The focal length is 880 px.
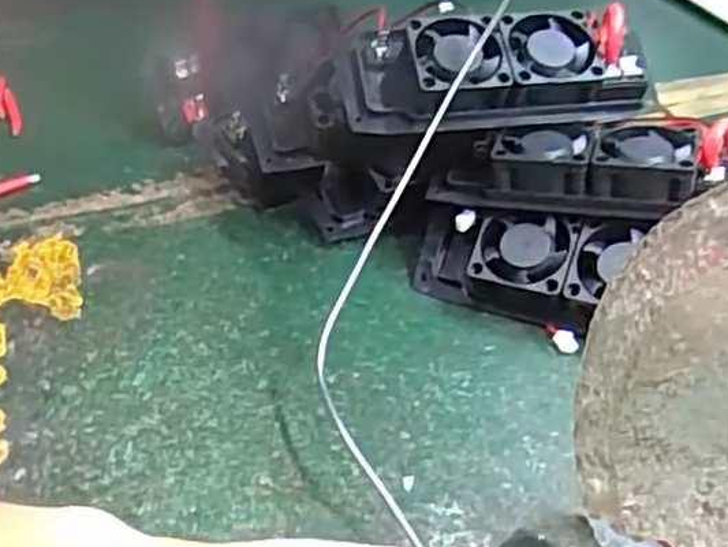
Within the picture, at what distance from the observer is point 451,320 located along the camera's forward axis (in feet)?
1.267

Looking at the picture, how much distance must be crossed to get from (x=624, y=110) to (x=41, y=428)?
11.07 inches

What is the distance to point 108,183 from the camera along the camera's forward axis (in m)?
0.485

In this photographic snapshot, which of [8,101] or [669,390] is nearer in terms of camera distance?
[669,390]

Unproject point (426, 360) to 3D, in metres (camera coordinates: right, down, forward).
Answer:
(0.026, 0.036, 0.367)

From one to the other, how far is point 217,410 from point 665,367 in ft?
0.562

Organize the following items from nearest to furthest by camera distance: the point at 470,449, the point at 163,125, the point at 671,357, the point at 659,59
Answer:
the point at 671,357 < the point at 470,449 < the point at 163,125 < the point at 659,59

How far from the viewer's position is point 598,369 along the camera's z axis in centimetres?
27.9

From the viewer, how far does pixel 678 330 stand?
9.90 inches

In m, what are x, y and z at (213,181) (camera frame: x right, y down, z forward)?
(-0.082, -0.050, 0.478)

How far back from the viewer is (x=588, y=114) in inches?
15.39

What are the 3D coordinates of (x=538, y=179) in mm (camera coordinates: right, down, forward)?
(73, -39, 373)

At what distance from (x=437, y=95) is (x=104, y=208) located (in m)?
0.195

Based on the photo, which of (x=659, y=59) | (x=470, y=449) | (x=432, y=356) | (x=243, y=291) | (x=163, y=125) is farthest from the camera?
(x=659, y=59)

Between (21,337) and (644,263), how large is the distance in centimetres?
26.5

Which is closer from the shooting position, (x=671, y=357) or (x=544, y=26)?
(x=671, y=357)

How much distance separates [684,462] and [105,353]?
9.14 inches

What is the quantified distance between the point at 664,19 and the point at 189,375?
446 millimetres

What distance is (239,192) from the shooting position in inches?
18.37

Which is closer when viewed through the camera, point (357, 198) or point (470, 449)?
point (470, 449)

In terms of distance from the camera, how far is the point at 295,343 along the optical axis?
0.377 m

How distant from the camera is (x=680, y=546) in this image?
0.290 metres

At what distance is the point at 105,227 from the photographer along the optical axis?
0.444 m
